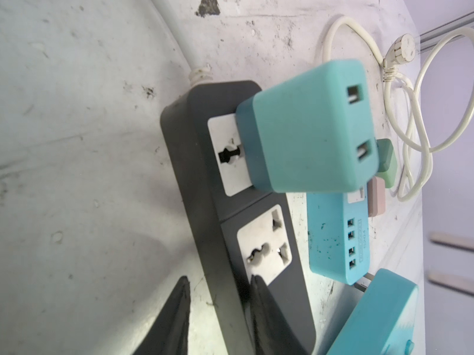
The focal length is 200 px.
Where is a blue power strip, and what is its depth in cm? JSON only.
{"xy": [337, 219], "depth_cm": 16.0}
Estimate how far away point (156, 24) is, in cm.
10.6
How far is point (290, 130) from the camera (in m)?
0.072
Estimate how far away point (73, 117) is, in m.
0.084
